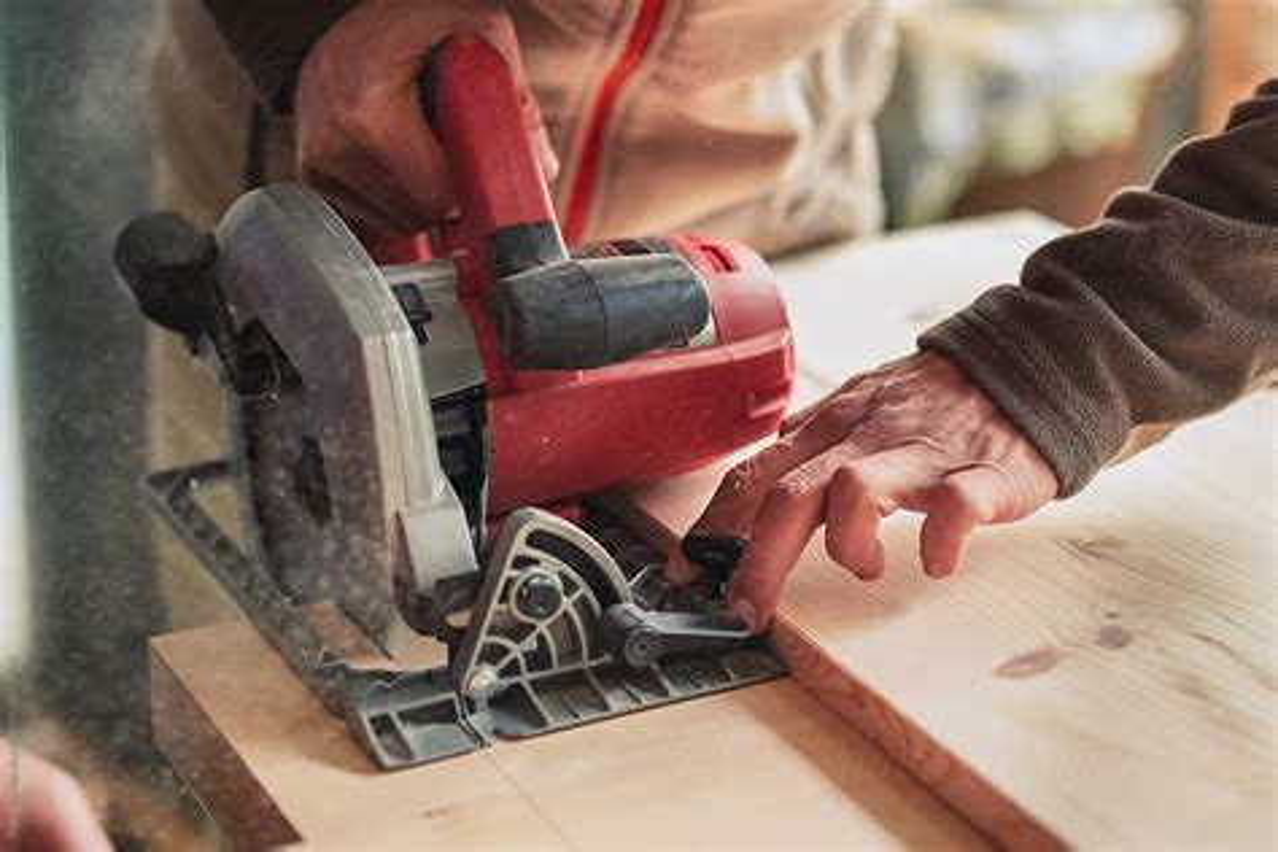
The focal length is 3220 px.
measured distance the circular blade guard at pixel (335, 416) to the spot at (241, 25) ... 0.38 m
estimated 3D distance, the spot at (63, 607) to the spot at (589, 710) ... 0.23 m
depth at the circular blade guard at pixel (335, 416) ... 1.32 m
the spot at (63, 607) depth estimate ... 1.37 m
